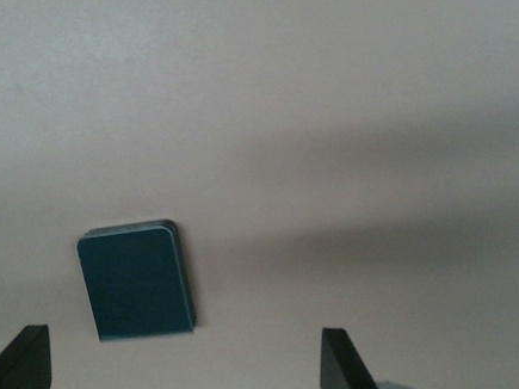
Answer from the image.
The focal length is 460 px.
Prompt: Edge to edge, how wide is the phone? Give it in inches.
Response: 2.9 inches

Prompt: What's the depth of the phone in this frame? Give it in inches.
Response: 12.9 inches

